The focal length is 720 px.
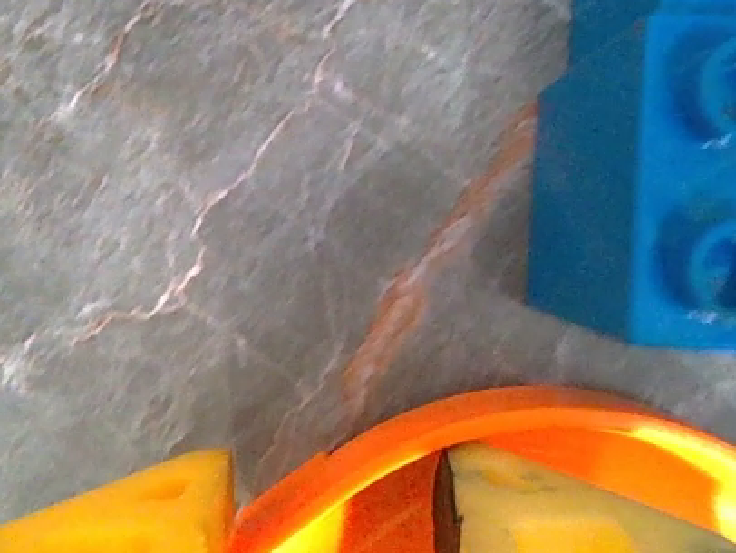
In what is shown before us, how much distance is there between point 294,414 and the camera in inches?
4.15

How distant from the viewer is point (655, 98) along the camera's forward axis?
0.216 ft

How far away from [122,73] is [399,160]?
0.043 meters

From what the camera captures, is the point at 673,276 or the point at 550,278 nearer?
the point at 673,276

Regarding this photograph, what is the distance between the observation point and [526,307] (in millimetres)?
106

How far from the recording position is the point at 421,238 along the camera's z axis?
10.5 centimetres

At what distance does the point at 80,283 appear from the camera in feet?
0.339

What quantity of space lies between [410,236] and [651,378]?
0.133ft

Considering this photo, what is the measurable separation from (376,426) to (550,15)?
0.065 metres

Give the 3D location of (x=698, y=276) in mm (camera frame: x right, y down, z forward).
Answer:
(29, 0, 64)

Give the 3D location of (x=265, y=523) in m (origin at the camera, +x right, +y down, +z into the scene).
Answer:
(-0.013, 0.031, 0.093)

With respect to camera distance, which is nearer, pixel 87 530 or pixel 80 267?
pixel 87 530

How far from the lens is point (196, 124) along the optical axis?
0.103 meters

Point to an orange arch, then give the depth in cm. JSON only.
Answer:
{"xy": [526, 423], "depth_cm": 9.3}

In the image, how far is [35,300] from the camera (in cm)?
10.3

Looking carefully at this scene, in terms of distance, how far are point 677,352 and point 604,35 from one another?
0.048m

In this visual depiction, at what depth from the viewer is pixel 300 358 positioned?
105mm

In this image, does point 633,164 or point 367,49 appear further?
point 367,49
